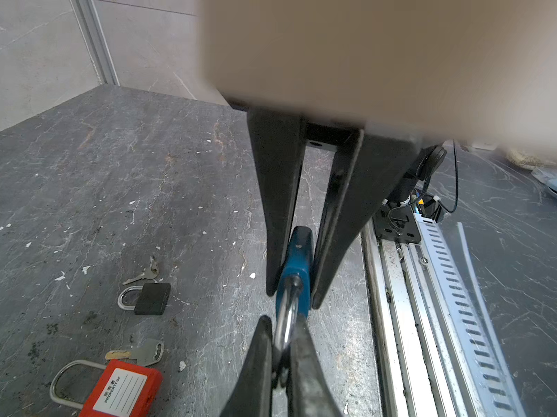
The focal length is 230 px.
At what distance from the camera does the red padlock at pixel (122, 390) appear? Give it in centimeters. 20.6 cm
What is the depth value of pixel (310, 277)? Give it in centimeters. 10.8 cm
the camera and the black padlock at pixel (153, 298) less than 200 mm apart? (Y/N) N
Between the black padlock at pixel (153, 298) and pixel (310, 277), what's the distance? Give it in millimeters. 232 mm
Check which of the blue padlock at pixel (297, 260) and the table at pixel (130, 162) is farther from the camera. the table
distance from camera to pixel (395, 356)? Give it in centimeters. 26.3 cm
